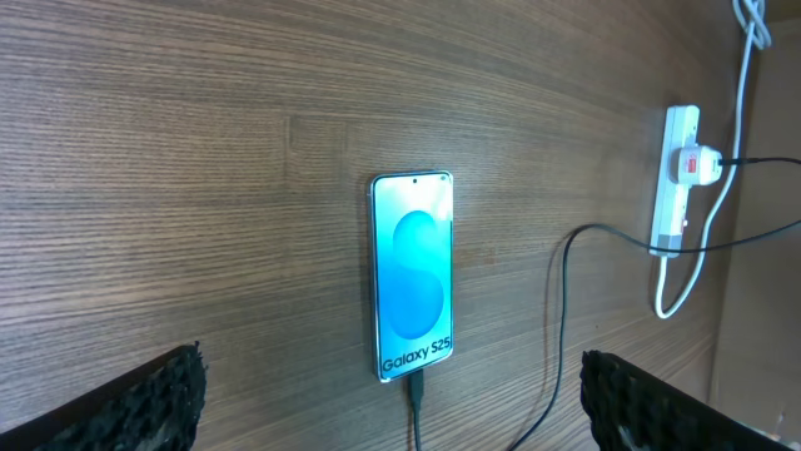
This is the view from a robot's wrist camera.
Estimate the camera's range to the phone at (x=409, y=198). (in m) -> 0.276 meters.
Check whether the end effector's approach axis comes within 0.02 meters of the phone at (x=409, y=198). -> No.
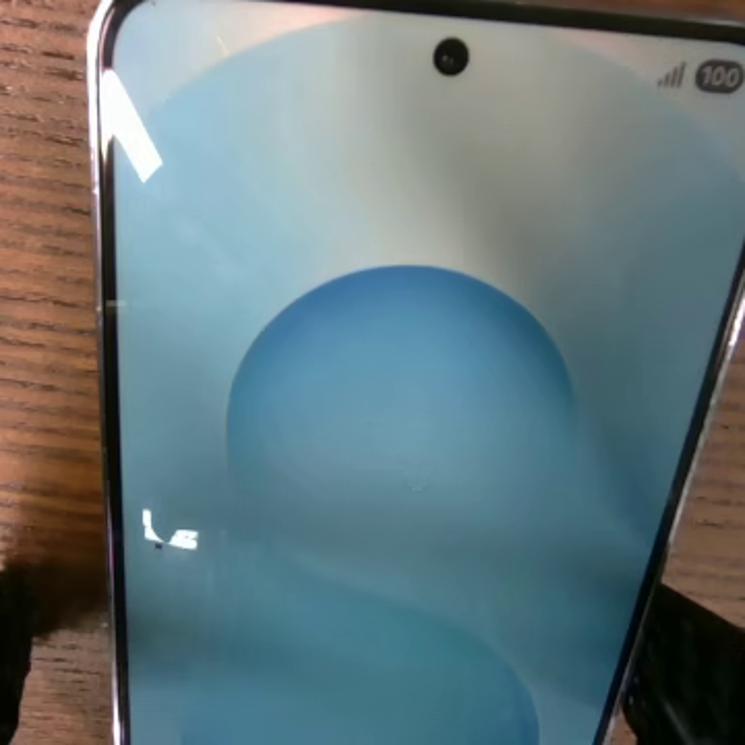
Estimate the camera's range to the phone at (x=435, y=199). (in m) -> 0.069 meters.
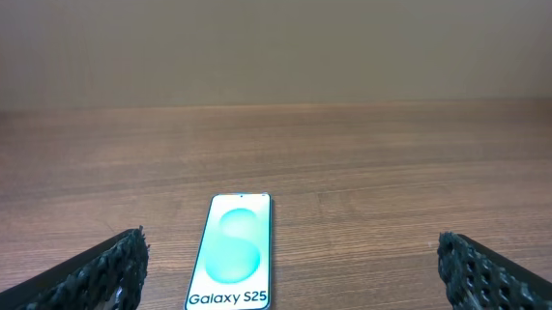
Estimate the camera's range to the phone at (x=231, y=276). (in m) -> 0.278 meters.
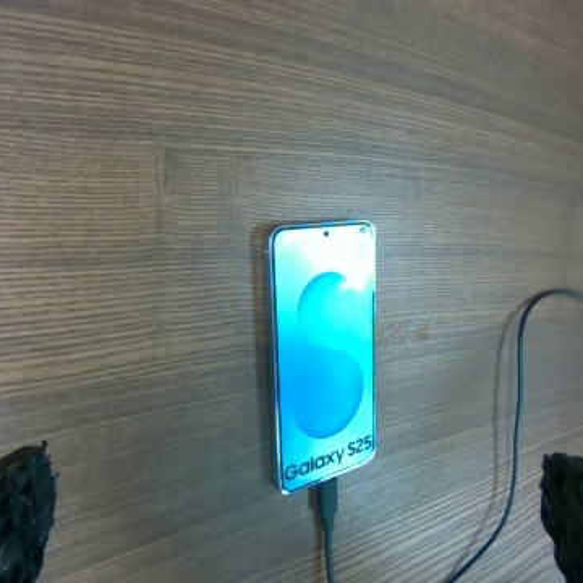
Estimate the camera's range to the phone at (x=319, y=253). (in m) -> 0.276 meters.
